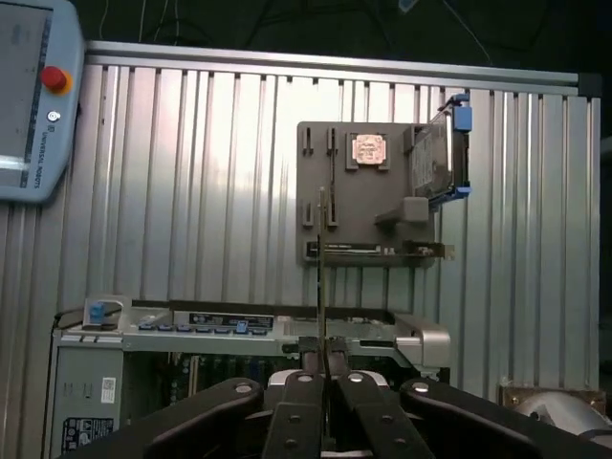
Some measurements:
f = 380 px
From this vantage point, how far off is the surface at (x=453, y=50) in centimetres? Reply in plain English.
The camera is separated from the surface at (x=453, y=50) by 146.7 centimetres.
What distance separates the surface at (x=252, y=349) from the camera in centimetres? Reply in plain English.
From where the picture was taken, the surface at (x=252, y=349) is about 38.5 centimetres away.
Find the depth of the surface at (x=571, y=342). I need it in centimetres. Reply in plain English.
The photo places the surface at (x=571, y=342) at a depth of 56.9 centimetres.
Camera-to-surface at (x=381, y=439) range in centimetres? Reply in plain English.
The depth of the surface at (x=381, y=439) is 7.7 centimetres.
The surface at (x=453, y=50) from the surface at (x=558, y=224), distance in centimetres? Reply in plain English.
The surface at (x=453, y=50) and the surface at (x=558, y=224) sit about 115.0 centimetres from each other.
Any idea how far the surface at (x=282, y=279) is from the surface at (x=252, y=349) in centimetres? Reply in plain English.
The direct distance between the surface at (x=282, y=279) and the surface at (x=252, y=349) works out to 17.9 centimetres.
